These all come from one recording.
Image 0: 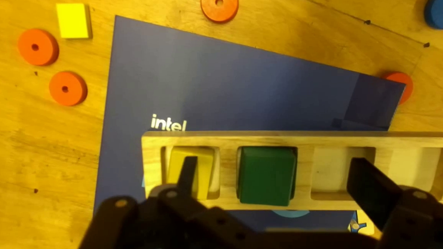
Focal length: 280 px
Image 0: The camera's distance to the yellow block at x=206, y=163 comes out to 18 cm.
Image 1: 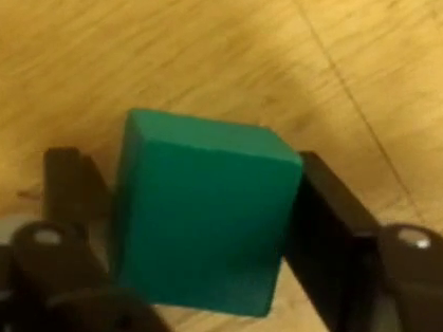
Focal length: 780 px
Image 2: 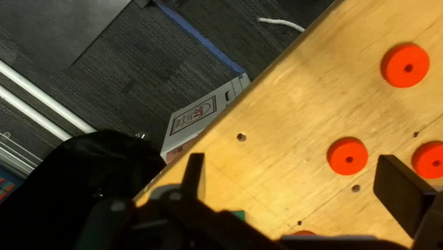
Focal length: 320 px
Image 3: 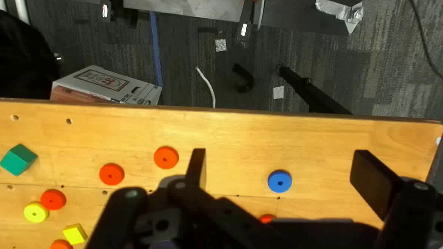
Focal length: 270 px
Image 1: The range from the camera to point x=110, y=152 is 17 cm.
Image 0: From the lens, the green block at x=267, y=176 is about 18 cm away.
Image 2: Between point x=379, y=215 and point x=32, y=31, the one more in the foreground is point x=379, y=215.
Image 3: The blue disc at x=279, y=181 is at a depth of 43 cm.
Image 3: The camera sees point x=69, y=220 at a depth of 49 cm.
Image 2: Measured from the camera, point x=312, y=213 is 33 cm away.
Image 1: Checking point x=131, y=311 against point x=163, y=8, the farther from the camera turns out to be point x=163, y=8.
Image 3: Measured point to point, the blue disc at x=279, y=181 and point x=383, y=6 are 109 cm apart.
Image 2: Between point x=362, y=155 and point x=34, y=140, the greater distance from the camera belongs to point x=34, y=140.
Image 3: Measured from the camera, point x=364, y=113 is 130 cm away.
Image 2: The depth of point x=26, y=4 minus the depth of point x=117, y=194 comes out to -63 cm.
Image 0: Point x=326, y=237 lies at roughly 9 cm from the camera.
